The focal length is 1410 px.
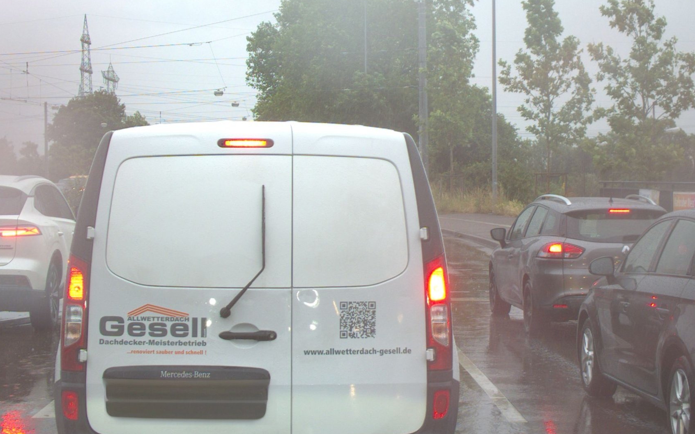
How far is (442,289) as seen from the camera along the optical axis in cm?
586

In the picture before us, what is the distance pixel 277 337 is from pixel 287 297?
17cm

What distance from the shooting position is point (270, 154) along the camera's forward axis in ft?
19.2

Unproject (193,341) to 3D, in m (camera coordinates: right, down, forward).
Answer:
(-0.63, 0.51, 5.75)

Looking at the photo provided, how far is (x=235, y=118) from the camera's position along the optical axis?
579 cm

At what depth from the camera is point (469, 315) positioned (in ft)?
19.1

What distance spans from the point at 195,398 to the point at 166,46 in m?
1.44

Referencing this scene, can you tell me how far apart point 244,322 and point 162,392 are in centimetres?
44

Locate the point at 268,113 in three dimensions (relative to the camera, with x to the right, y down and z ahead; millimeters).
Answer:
(-323, -422, 5750)

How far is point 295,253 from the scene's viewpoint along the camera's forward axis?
18.9 ft

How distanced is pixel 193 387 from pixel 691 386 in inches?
126

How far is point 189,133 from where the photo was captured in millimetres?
5875

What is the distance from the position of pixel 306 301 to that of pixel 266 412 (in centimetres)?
47

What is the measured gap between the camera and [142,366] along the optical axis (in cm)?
576

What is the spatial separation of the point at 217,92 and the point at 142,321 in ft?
3.23

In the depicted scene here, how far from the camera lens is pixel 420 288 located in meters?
5.81

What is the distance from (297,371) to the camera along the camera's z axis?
572 centimetres

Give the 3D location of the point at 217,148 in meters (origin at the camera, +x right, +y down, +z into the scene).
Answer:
(-0.54, -0.28, 5.81)
